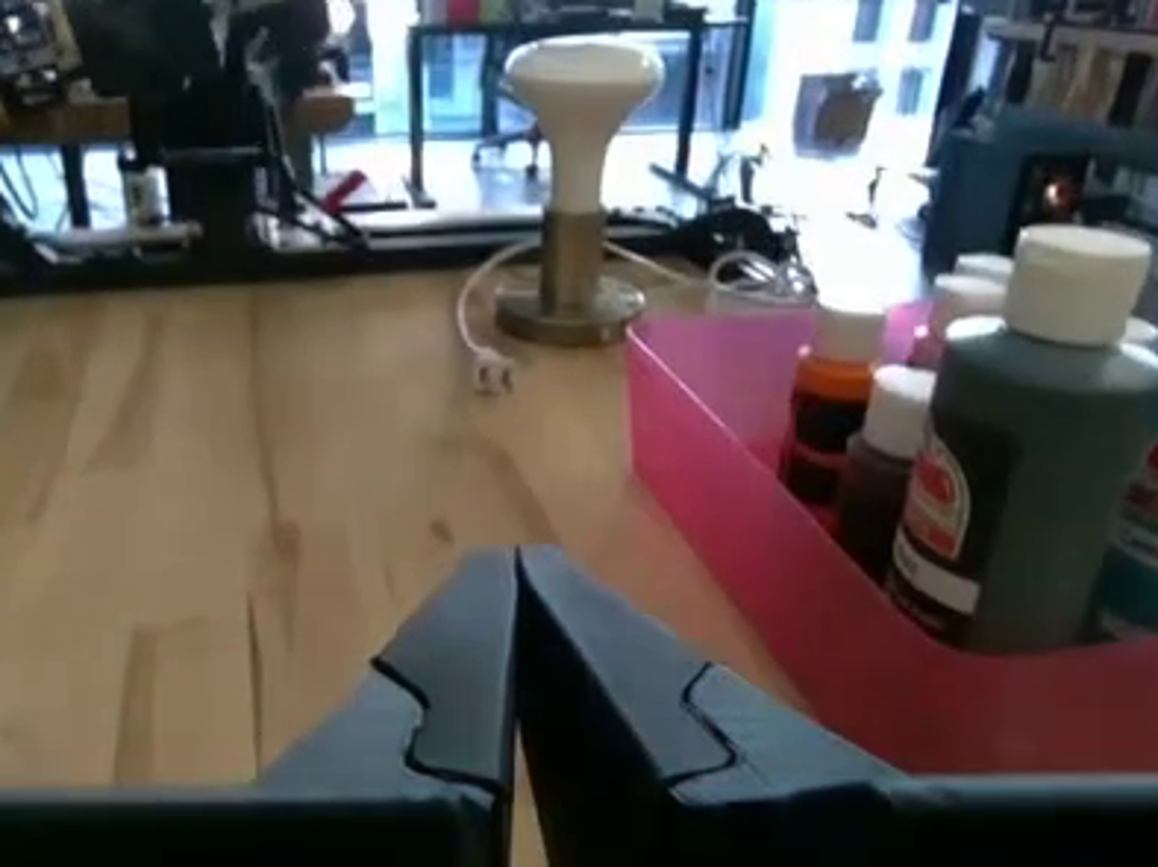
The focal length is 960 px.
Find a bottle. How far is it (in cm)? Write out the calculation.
Location: (1047, 389)
Endpoints: (982, 652), (1090, 231)
Size in the image = sqrt((1090 - 982)^2 + (652 - 231)^2) = 435 px
Physical size ≈ 10.9 cm
Depth = focal length * physical size / size in the image = 960 * 10.9 / 435 = 24.1 cm
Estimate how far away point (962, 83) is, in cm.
398.1
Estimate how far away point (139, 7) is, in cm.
50.7
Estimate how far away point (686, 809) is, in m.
0.060
